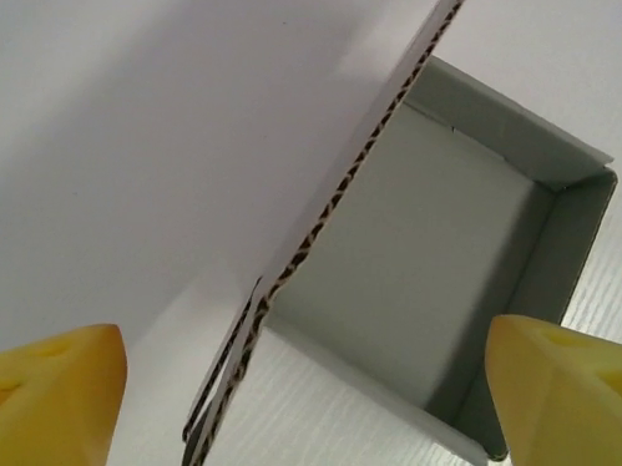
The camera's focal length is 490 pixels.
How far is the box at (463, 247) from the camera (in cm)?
23.5
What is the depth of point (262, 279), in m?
0.231
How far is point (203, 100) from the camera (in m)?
0.264
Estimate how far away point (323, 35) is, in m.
0.286
